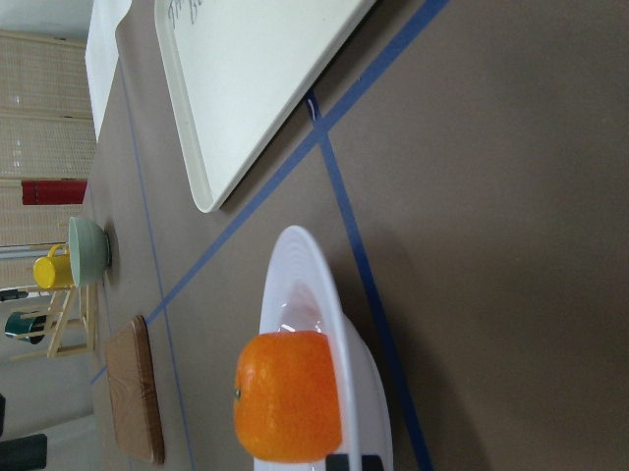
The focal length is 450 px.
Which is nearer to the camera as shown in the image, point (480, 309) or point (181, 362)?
point (480, 309)

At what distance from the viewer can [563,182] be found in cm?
16.1

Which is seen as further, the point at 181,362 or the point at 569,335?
the point at 181,362

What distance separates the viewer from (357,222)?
25.6 centimetres

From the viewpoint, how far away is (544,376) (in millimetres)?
171

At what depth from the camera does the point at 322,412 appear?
0.20 metres

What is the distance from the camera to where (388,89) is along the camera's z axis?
0.23 m

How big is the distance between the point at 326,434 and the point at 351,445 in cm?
4.9

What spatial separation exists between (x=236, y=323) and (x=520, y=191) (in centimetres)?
29.1

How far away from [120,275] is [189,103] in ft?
1.49

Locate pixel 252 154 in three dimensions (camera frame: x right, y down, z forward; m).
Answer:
(-0.046, -0.057, 0.328)

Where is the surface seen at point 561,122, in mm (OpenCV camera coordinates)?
(87, -40, 161)

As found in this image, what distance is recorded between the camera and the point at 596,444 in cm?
15.8

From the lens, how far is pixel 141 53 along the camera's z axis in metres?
0.59

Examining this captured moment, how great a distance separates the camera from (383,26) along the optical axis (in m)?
0.23

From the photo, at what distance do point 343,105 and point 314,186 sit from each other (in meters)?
0.06

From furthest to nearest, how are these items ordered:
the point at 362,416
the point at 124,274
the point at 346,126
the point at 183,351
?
the point at 124,274 → the point at 183,351 → the point at 346,126 → the point at 362,416

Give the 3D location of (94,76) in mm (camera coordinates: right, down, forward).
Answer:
(-709, -508, 1457)

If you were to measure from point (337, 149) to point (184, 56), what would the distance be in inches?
10.95

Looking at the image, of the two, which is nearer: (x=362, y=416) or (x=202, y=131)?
(x=362, y=416)

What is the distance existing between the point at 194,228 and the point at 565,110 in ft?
1.27

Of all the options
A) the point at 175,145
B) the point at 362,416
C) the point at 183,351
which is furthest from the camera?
the point at 183,351

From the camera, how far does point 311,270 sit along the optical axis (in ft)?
0.82
